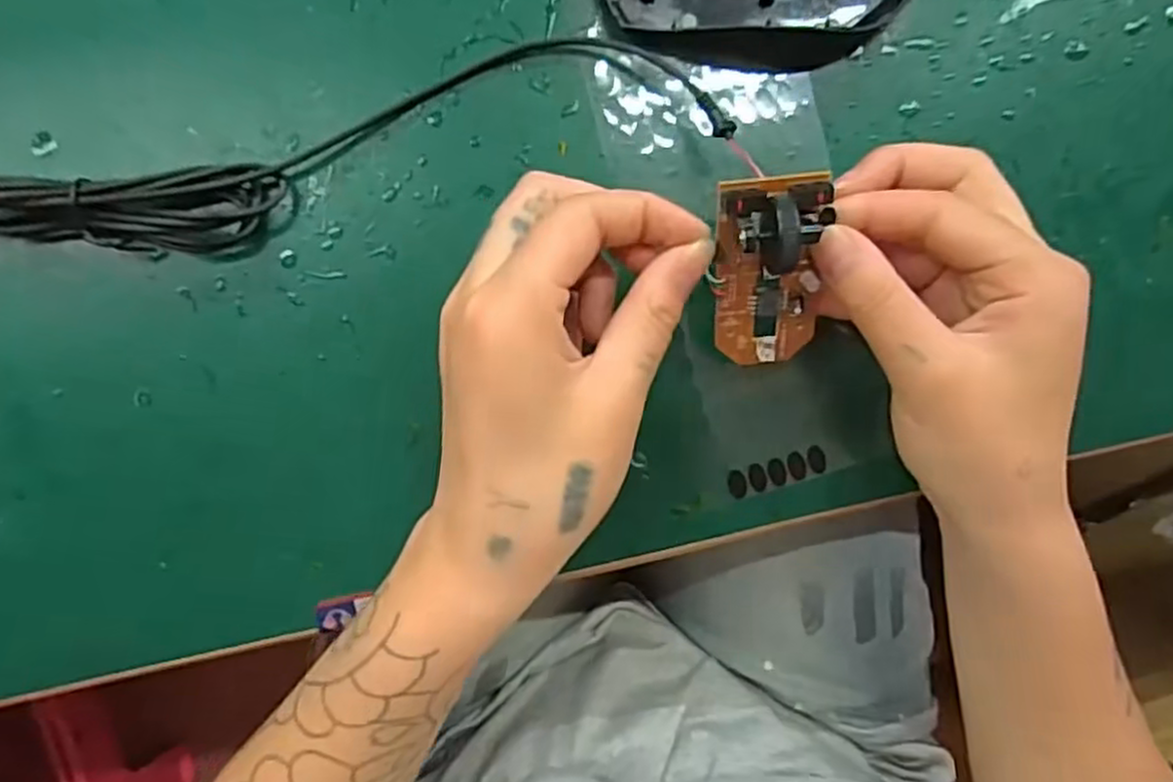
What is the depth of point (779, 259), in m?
0.234
